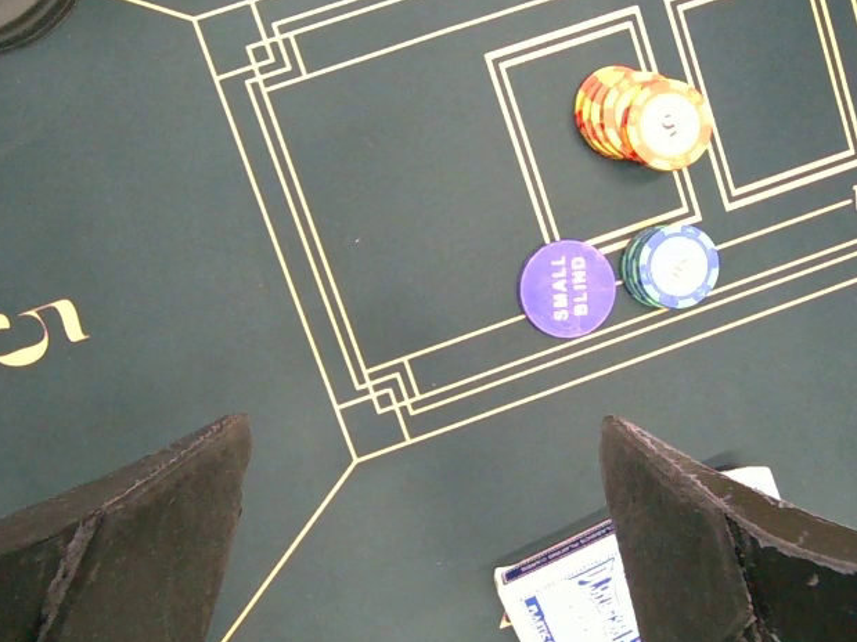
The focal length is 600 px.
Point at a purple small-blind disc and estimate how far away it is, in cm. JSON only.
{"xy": [566, 274], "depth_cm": 28.6}
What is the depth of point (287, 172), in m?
0.276
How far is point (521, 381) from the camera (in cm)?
29.3
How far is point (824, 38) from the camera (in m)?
0.291
